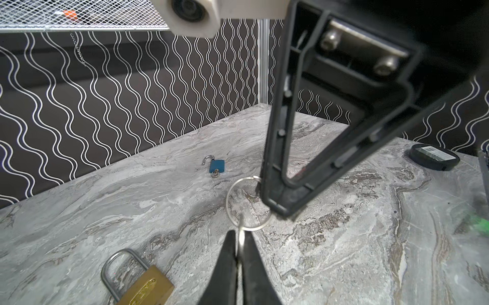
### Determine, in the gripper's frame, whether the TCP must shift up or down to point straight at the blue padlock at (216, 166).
down

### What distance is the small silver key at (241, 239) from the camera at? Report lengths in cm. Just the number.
8.5

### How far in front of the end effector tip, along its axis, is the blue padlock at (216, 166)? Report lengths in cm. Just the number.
30.1

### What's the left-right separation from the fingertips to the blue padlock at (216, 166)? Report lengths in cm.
left by 5.5

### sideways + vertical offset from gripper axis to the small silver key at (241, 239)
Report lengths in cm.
right by 0.1 / up by 1.0

